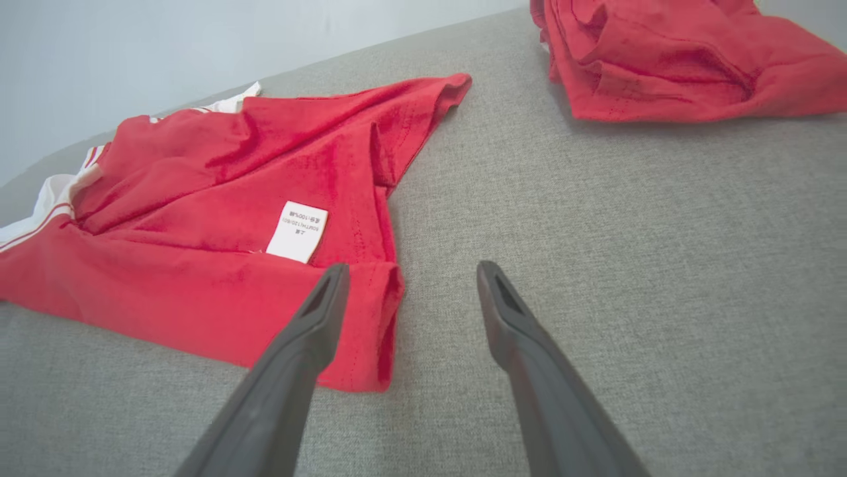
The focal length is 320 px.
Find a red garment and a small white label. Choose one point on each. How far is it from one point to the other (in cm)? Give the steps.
Red garment: pixel (660, 60), depth ≈ 16.2 cm
Small white label: pixel (295, 239), depth ≈ 18.0 cm
Difference in the image plane ≈ 21.5 cm
Depth difference = 18.0 - 16.2 = 1.8 cm
Straight-line distance = √(difference in the image plane² + depth difference²) = √(21.5² + 1.8²) = 21.6 cm
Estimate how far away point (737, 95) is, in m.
0.17
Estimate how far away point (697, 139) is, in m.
0.17
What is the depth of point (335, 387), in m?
0.14
